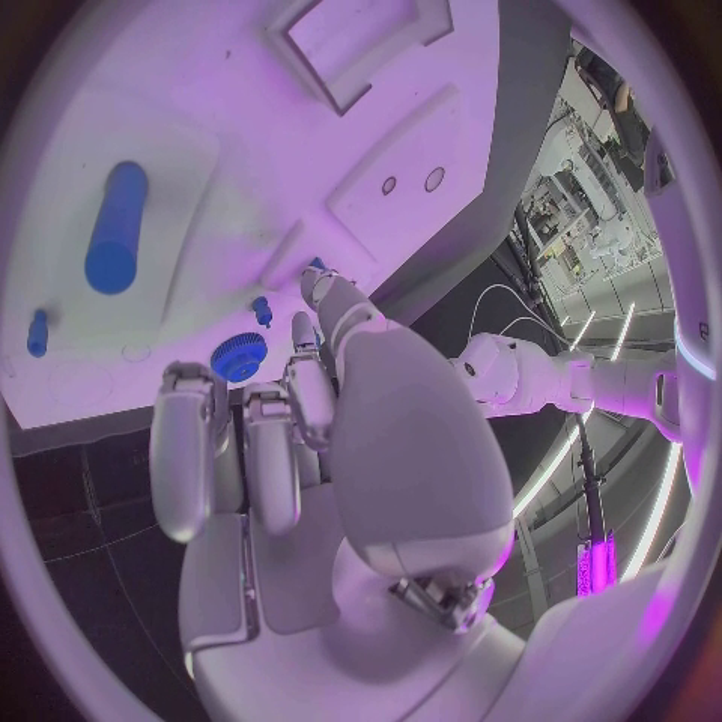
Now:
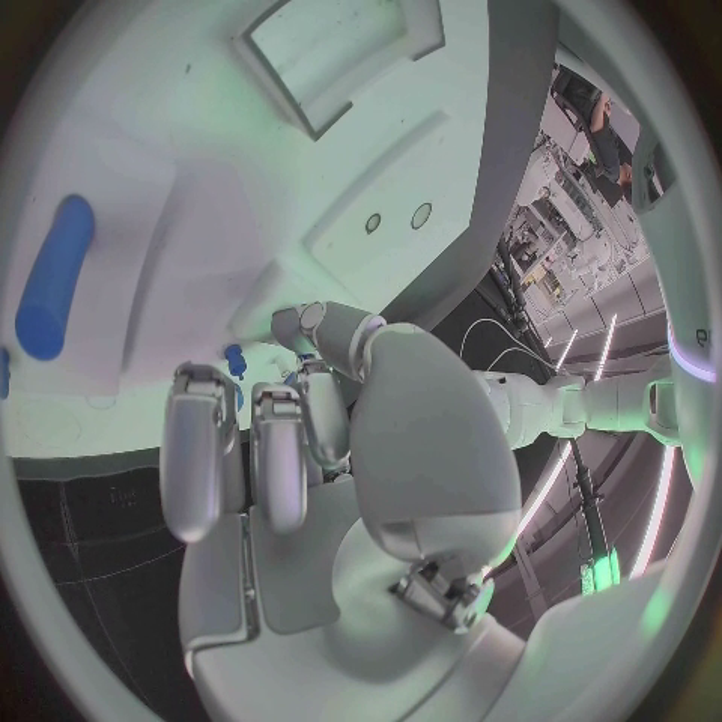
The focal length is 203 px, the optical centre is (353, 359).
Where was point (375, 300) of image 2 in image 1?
[391, 257]
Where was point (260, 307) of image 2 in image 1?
[288, 261]
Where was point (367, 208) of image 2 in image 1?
[383, 171]
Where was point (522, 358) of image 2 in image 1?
[534, 328]
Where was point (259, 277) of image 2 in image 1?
[287, 233]
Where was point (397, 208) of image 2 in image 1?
[412, 172]
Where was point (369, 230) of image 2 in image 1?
[385, 192]
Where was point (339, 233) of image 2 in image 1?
[358, 195]
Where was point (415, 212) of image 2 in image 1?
[429, 176]
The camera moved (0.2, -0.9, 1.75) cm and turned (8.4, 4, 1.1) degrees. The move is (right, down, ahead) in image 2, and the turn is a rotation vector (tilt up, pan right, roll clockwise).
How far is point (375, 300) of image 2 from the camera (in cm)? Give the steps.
Match in image 1: (391, 257)
Lens distortion: too large to triangulate
Depth: about 21.3 cm
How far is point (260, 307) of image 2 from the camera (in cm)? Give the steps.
Match in image 1: (288, 261)
Lens distortion: too large to triangulate
Depth: about 12.4 cm
